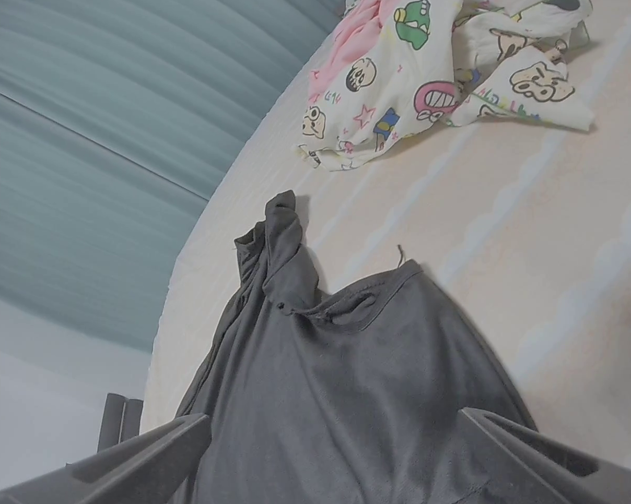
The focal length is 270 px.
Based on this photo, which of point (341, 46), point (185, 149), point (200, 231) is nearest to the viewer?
point (341, 46)

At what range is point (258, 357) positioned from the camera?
0.293 m

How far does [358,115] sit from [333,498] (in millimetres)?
330

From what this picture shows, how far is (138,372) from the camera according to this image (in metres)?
1.984

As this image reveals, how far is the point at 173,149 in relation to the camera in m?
1.440

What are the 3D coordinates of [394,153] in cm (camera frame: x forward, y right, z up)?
(27.4, 8.3, 10.5)

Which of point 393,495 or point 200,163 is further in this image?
point 200,163

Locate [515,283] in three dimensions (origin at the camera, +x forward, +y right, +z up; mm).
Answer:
(126, 110, -15)

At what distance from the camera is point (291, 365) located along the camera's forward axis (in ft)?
0.781

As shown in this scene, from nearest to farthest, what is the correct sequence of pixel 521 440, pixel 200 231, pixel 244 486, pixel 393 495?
pixel 521 440 → pixel 393 495 → pixel 244 486 → pixel 200 231

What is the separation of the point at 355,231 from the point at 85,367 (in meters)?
2.565

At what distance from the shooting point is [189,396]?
0.401m

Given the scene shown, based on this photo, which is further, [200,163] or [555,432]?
[200,163]

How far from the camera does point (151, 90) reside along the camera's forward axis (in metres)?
1.237

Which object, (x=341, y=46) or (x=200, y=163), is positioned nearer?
(x=341, y=46)

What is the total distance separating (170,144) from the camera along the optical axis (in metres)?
1.419

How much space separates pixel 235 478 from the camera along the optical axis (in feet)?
0.738

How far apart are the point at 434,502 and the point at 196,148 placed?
174.1 cm

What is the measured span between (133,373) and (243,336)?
240.1cm

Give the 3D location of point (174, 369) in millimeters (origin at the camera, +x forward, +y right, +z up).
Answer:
(576, -346, -278)

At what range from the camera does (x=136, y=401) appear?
5.805ft

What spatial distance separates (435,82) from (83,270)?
7.555ft
